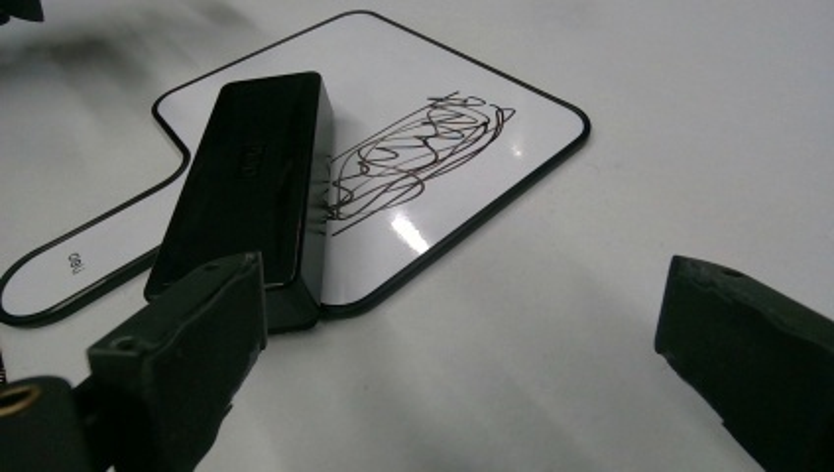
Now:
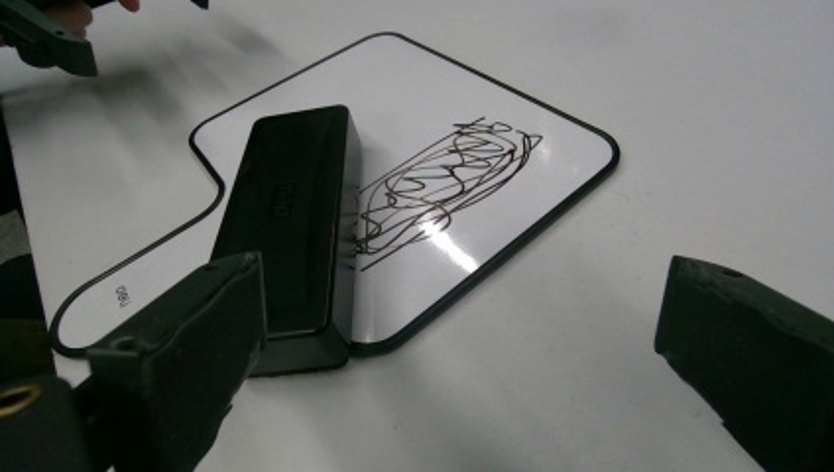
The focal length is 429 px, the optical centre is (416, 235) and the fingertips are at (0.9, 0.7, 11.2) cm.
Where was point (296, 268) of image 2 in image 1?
[263, 226]
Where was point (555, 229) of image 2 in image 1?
[527, 196]
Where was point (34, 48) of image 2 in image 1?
out of view
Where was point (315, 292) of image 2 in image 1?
[283, 248]
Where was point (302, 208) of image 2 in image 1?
[271, 169]
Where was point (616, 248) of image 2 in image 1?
[587, 216]
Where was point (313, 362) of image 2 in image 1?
[282, 322]
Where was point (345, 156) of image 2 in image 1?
[316, 121]
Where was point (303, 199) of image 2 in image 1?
[272, 161]
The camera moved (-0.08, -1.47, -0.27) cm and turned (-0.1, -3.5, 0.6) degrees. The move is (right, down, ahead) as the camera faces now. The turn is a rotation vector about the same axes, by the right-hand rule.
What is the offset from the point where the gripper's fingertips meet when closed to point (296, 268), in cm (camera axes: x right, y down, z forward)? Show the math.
Same point in image 1: (263, 226)
Lens distortion: small
Without the rotation = (263, 226) rotated by (0.1, 3.5, -0.6) degrees = (292, 227)
Shift in y = 227 - 268 = -41 px
Pixels from centre = 227 - 235 = -8 px
Depth = (focal length * move down - pixels from centre * move ahead) / shift = (429 * (-1.47) - (-8) * (-0.27)) / (-41) = (-630.63 - 2.16) / (-41) = -632.79 / (-41) = 15.4 cm
Right of the camera = (x - centre x) * depth / focal length = (296 - 416) * 15.4 / 429 = -4.3 cm
Down from the camera = (y - centre y) * depth / focal length = (268 - 235) * 15.4 / 429 = 1.2 cm
From the fingertips = (right, down, depth) - fingertips = (-4.3, 1.2, 15.4) - (0.9, 0.7, 11.2) = (-5.2, 0.5, 4.2) cm
Between the fingers? no
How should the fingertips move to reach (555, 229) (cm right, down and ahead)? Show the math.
Same point in image 1: (527, 196)
Lens distortion: small
Without the rotation = (527, 196) rotated by (0.1, 3.5, -0.6) degrees = (555, 193)
Shift in y = 193 - 229 = -36 px
Pixels from centre = 193 - 235 = -42 px
Depth = (focal length * move down - pixels from centre * move ahead) / shift = (429 * (-1.47) - (-42) * (-0.27)) / (-36) = (-630.63 - 11.34) / (-36) = -641.97 / (-36) = 17.8 cm
Right of the camera = (x - centre x) * depth / focal length = (555 - 416) * 17.8 / 429 = 5.8 cm
Down from the camera = (y - centre y) * depth / focal length = (229 - 235) * 17.8 / 429 = -0.2 cm
From the fingertips = (right, down, depth) - fingertips = (5.8, -0.2, 17.8) - (0.9, 0.7, 11.2) = (4.9, -0.9, 6.6) cm
Between the fingers? no
